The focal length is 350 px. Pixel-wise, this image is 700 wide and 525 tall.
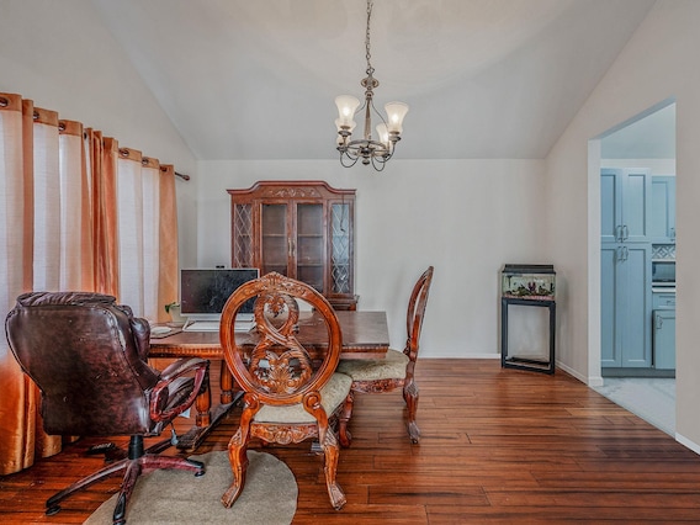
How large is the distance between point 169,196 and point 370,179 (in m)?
1.95

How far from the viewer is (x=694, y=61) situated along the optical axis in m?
1.94

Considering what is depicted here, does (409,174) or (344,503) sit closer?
(344,503)

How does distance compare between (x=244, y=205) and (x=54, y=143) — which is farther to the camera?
(x=244, y=205)

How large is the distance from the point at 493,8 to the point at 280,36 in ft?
5.03

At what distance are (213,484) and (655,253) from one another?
416 centimetres

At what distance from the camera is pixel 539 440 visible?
2.08 metres

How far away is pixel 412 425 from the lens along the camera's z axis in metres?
2.14

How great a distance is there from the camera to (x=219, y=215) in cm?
401

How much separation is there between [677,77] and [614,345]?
2239 mm

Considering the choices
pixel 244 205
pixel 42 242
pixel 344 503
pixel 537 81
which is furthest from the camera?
pixel 244 205

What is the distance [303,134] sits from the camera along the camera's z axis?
11.7ft

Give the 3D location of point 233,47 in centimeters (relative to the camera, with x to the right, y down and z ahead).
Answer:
(-91, -169, 283)

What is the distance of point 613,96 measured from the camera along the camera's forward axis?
2.63 m

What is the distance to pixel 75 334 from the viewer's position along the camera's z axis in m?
1.46

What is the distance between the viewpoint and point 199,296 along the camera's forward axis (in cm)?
229

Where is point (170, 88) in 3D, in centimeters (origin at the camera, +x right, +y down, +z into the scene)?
(-155, -152, 316)

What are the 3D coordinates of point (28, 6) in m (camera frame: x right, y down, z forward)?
(-1.84, -1.47, 2.13)

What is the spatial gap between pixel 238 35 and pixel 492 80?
2073 mm

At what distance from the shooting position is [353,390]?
2039mm

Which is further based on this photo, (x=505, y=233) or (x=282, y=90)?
(x=505, y=233)

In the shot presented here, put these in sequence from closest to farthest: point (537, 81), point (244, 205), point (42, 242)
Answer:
point (42, 242) < point (537, 81) < point (244, 205)

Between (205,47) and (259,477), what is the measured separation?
9.95 ft
